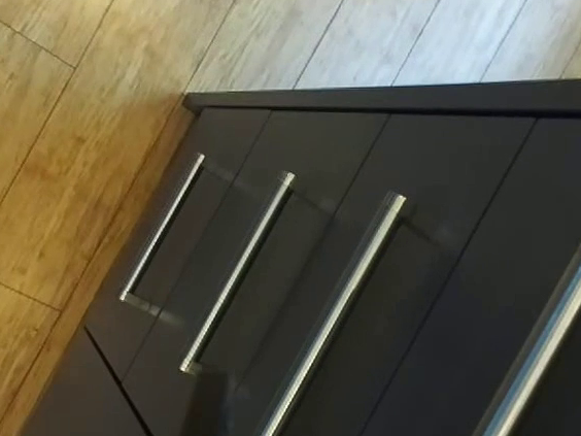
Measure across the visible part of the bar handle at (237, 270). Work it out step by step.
Physical span ≈ 17.2 cm
Edge pixels: (186, 372), (288, 172)
Span in pixels = sqrt((288 - 186)^2 + (372 - 172)^2) = 225 px
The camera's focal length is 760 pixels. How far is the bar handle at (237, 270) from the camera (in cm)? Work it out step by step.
Distance = focal length * physical span / span in pixels = 760 * 17.2 / 225 = 58.1 cm
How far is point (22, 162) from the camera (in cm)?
98.1
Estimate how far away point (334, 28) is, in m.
1.12
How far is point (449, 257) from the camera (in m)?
0.42
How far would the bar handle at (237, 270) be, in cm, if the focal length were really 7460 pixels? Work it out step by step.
Distance = focal length * physical span / span in pixels = 7460 * 17.2 / 225 = 570.3 cm
